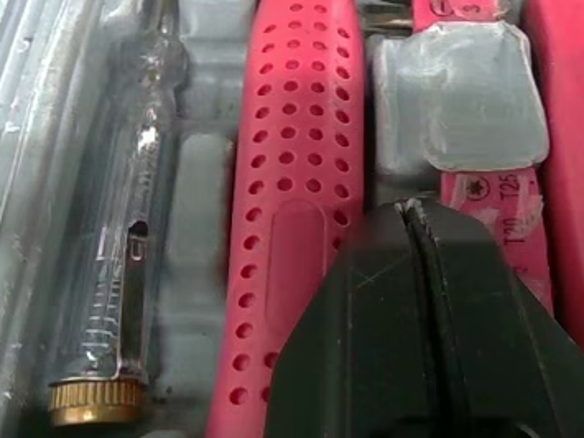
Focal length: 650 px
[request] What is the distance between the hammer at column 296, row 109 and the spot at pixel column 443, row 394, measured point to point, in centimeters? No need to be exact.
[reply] 6 cm
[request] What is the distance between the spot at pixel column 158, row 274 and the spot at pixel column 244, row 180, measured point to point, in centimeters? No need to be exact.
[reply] 2 cm
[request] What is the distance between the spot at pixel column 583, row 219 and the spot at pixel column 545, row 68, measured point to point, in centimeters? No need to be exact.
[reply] 3 cm
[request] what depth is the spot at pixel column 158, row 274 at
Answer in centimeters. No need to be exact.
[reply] 10 cm
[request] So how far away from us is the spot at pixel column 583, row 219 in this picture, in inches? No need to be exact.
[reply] 4 in
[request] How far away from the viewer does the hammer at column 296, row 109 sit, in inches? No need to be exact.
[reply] 4 in
